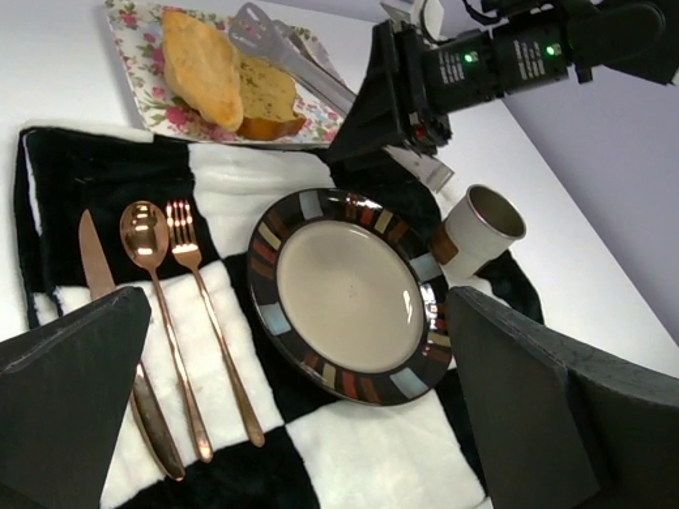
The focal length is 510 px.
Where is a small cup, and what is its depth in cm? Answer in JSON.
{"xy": [483, 226], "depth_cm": 52.1}
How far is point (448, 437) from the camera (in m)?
0.450
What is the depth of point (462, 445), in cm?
45.4
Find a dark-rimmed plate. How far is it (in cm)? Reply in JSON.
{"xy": [398, 383], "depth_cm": 44.5}
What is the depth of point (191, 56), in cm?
52.0
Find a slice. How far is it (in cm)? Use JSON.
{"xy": [201, 73], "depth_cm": 51.4}
